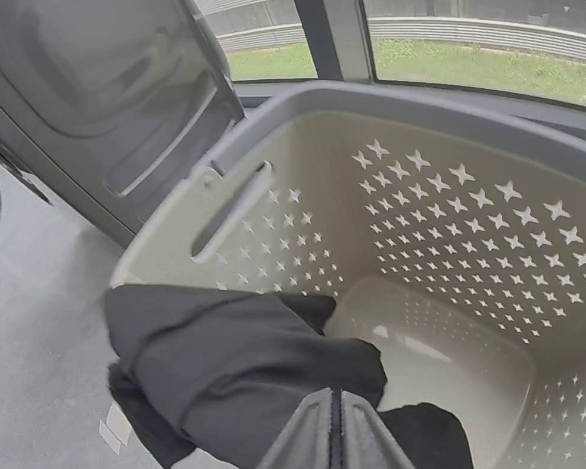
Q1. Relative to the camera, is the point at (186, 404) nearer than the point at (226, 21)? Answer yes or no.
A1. yes

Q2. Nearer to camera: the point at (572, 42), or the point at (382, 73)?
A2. the point at (572, 42)

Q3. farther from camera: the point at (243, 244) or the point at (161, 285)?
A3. the point at (243, 244)

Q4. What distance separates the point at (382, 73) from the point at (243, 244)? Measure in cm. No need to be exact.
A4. 66 centimeters

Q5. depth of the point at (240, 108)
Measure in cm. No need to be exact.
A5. 67 centimeters

